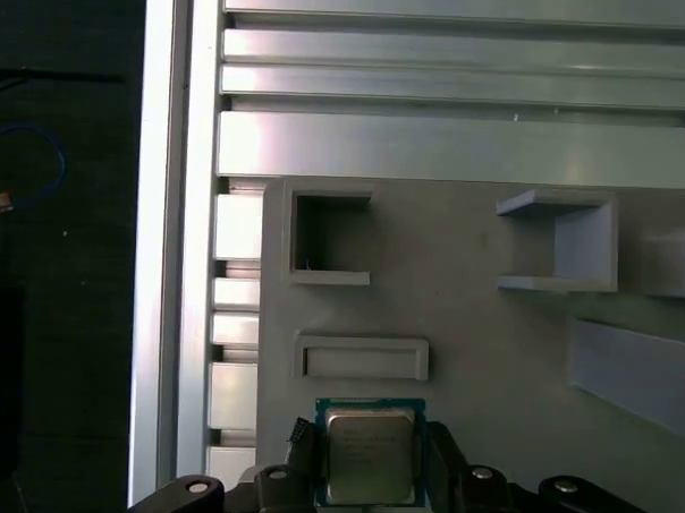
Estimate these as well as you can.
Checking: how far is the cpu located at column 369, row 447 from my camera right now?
0.142 metres
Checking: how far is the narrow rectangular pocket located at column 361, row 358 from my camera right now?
0.195 metres
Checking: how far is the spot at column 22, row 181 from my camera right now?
1.078 metres
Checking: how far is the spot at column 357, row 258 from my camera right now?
0.206 metres
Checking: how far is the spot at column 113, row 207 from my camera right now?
1.076 metres
